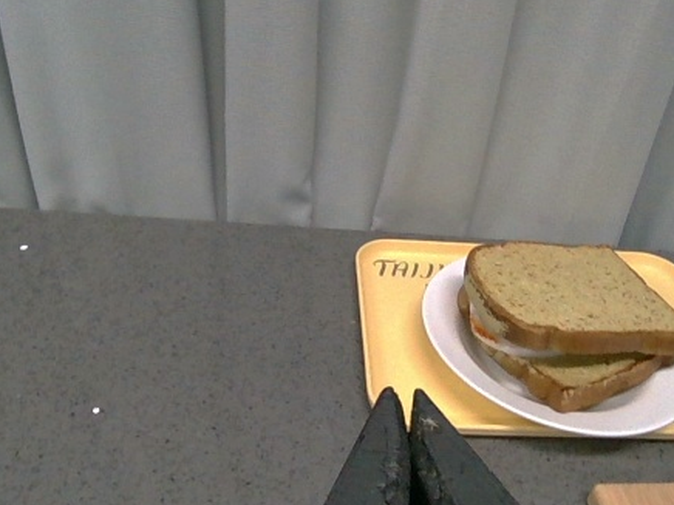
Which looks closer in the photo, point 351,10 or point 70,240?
point 351,10

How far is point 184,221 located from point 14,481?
1.044 ft

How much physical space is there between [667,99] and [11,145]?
600mm

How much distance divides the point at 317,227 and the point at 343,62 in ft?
0.548

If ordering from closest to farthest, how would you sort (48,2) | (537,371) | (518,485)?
(518,485), (537,371), (48,2)

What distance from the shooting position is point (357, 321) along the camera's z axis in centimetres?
50.2

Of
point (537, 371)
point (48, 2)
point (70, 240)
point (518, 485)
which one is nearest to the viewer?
point (518, 485)

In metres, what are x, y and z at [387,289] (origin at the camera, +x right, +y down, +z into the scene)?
(0.044, 0.033, 0.540)

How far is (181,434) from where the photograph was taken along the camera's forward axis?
1.268 ft

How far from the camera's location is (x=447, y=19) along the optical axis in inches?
19.77

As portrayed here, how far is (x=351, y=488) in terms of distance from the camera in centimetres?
7.2

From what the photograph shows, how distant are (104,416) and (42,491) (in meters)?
0.063

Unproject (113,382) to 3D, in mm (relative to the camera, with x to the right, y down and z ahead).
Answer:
(-155, 90, 421)

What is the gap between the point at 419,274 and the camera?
566mm

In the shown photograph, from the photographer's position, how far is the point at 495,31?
510mm

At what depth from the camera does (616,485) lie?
1.191 feet

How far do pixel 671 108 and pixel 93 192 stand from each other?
1.811ft

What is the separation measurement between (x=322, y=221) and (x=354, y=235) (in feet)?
0.116

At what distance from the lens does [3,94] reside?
0.556 m

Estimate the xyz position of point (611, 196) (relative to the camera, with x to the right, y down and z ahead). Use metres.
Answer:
(0.270, -0.054, 0.609)

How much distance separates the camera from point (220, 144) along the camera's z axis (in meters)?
0.585

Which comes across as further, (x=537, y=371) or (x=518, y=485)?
(x=537, y=371)

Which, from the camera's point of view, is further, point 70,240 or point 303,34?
point 70,240
